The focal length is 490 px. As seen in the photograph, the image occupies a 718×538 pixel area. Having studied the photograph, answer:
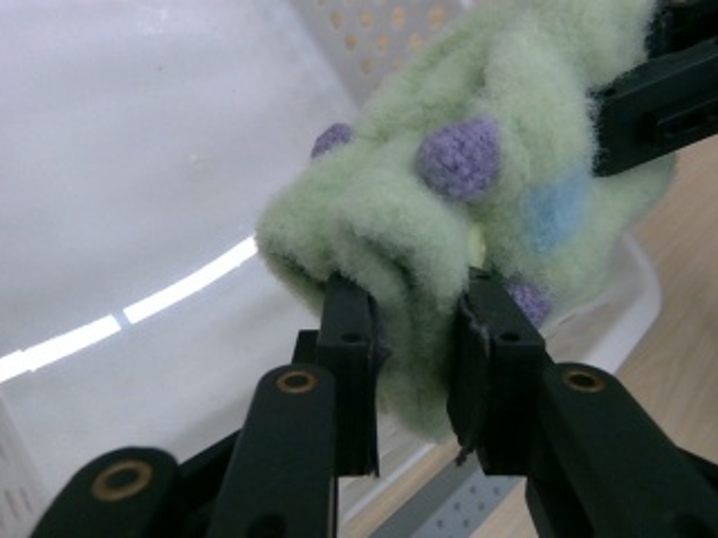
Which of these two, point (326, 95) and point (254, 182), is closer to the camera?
point (254, 182)

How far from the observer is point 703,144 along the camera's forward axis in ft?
1.412

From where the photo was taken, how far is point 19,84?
190 millimetres

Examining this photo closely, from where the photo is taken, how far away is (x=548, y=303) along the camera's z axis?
10.2 cm

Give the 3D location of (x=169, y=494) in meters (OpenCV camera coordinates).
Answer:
(-0.022, 0.026, 0.056)

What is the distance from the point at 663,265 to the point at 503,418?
32.8 cm

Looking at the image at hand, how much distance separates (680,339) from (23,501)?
354mm

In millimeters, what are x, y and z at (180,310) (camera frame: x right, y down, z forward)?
(-67, 16, 185)

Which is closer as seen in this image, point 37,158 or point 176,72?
point 37,158

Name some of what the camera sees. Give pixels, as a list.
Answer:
- sock (456,214)

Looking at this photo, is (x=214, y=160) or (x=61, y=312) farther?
(x=214, y=160)

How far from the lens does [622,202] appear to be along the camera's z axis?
12.9cm

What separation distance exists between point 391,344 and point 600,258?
2.21 inches

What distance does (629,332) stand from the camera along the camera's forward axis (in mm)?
163

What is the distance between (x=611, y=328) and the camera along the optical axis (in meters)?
0.163

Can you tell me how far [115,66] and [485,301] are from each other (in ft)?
0.661

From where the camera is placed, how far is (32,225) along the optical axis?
174 millimetres

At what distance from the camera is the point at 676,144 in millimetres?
117
